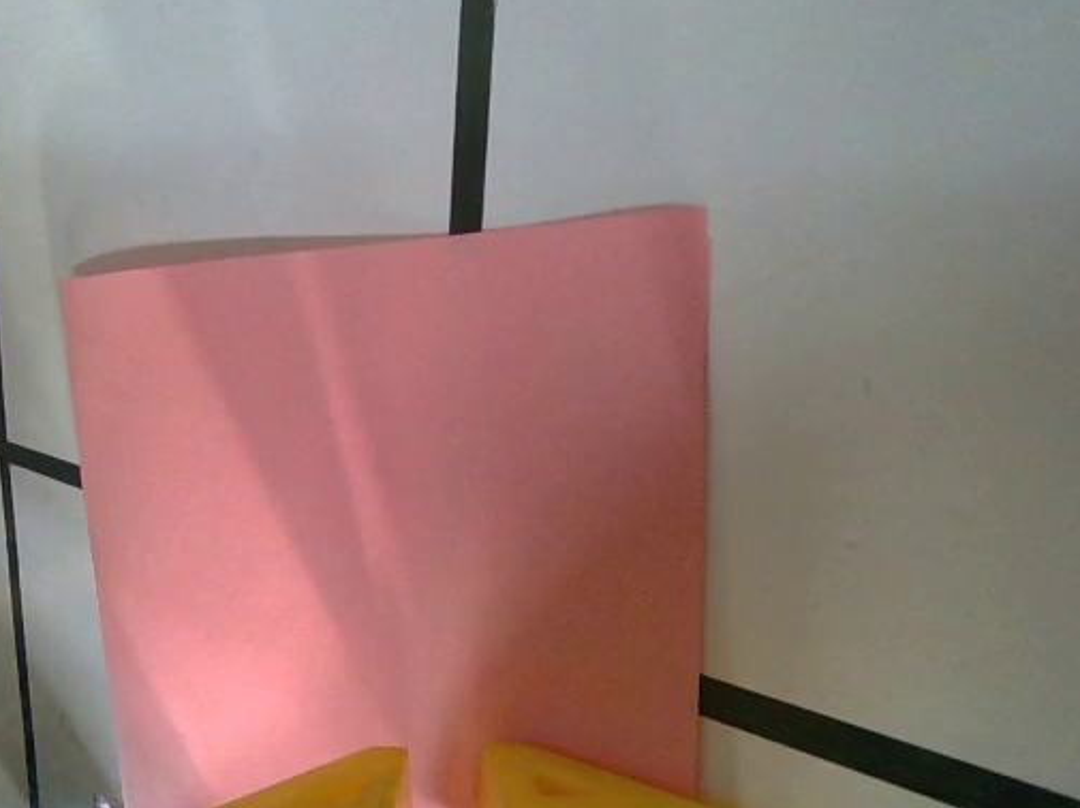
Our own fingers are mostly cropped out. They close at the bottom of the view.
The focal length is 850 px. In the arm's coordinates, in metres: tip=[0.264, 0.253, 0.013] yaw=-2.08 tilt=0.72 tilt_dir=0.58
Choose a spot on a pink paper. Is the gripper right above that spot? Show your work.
Pink paper: at (394, 477)
Going straight down, the gripper lands at: (463, 778)
Error right in the picture ≈ -0.007 m
Error up in the picture ≈ 0.034 m
Picture right, in the arm's axes = (cos(yaw), sin(yaw)) = (cos(-2.08), sin(-2.08)) = (-0.487, -0.873)
Picture up, in the arm's axes = (-sin(yaw), cos(yaw)) = (0.873, -0.487)
Move = error right × picture right + error up × picture up = -0.007 × (-0.487, -0.873) + 0.034 × (0.873, -0.487) = (0.033, -0.010) m
Goal = tip + move = (0.264, 0.253) + (0.033, -0.010) = (0.297, 0.243) m
Distance to move = √(0.033² + (-0.010)²) = 0.034 m
Lined up (within 0.02 m)? 0.034 ≥ 0.02, so no
